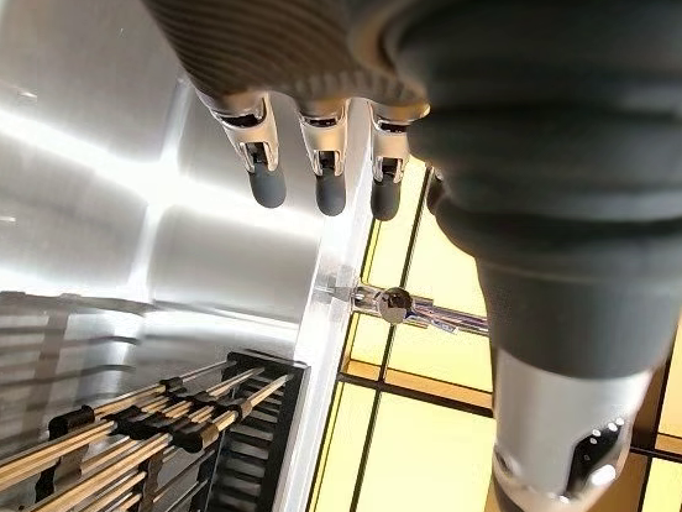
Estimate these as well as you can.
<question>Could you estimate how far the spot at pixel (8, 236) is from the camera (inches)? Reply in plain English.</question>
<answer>The distance between the lens and the spot at pixel (8, 236) is 12.5 in.</answer>
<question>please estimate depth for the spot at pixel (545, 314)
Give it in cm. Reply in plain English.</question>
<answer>The spot at pixel (545, 314) lies at roughly 5.9 cm from the camera.</answer>
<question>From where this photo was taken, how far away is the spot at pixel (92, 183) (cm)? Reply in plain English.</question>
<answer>The spot at pixel (92, 183) is at a depth of 38.3 cm.</answer>
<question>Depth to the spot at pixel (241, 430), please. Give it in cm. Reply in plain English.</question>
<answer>The z-distance from the camera to the spot at pixel (241, 430) is 42.2 cm.</answer>
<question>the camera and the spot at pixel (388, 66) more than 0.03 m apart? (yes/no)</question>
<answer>Yes.</answer>
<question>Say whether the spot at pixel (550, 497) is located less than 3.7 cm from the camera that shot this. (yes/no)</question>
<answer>No.</answer>
